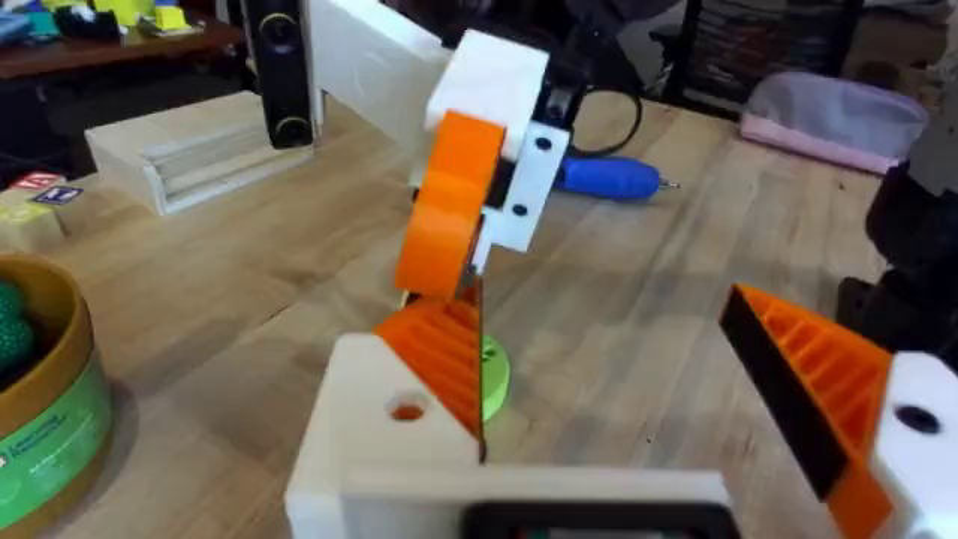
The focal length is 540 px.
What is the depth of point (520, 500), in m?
0.08
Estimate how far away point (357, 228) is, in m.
0.54
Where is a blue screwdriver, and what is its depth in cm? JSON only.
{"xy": [617, 178], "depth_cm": 60.3}
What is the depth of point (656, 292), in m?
0.49
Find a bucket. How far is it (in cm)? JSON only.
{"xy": [54, 390], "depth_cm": 25.3}
